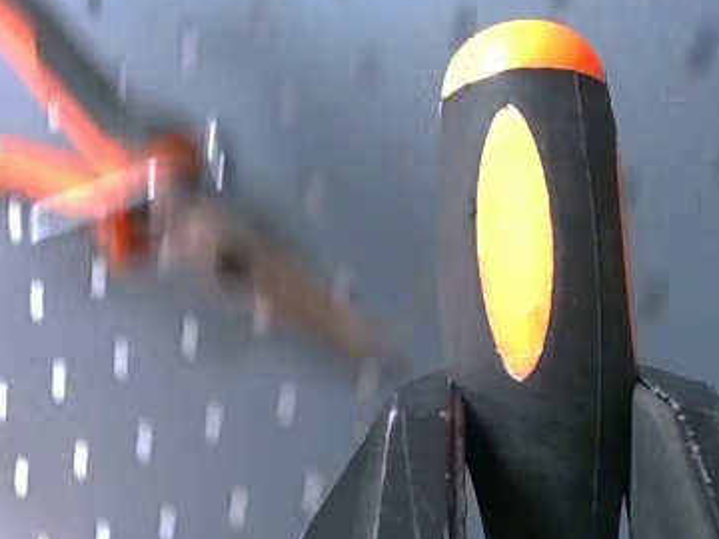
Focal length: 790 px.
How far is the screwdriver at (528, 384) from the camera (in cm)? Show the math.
Real size ≈ 2.1 cm
Edges: (457, 391), (636, 376)
Size in the image = √((636 - 457)² + (391 - 376)²) = 180 px
Depth = focal length × real size / size in the image = 790 × 2.1 / 180 = 9.2 cm
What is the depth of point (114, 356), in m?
0.22
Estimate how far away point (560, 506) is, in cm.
9.0
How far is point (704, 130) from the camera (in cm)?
17.7
